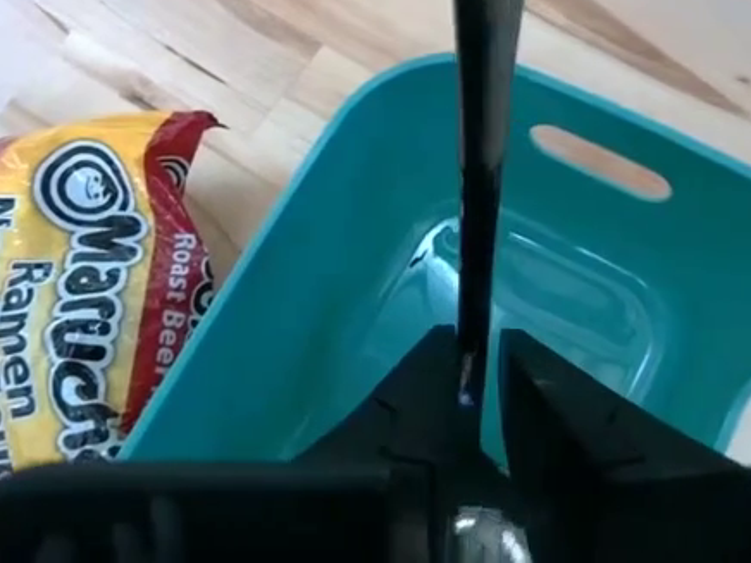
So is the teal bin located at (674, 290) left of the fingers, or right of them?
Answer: right
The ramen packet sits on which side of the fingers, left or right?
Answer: left
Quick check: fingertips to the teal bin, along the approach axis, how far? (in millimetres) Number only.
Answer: 41
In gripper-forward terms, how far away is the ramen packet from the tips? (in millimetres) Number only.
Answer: 20
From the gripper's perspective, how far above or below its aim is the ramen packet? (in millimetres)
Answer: 6 up
